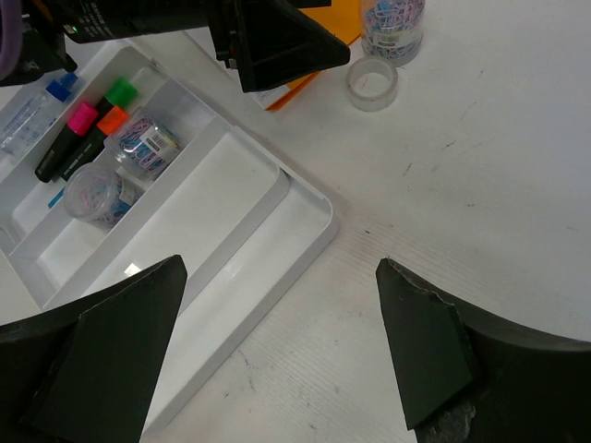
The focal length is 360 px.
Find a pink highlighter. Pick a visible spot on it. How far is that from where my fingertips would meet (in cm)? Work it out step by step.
Where the fingertips would meet: pixel (280, 267), depth ≈ 14.9 cm
Pink highlighter: pixel (70, 137), depth ≈ 41.1 cm
Ahead = object depth - fingertip depth = 41.1 - 14.9 = 26.2 cm
Right of the fingertips ≈ -25.2 cm
Down from the fingertips ≈ -11.9 cm
Total distance = √(ahead² + right² + down²) = √(26.2² + (-25.2)² + (-11.9)²) = 38.3 cm
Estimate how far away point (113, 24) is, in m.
0.255
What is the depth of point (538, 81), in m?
0.325
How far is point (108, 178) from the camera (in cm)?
35.6
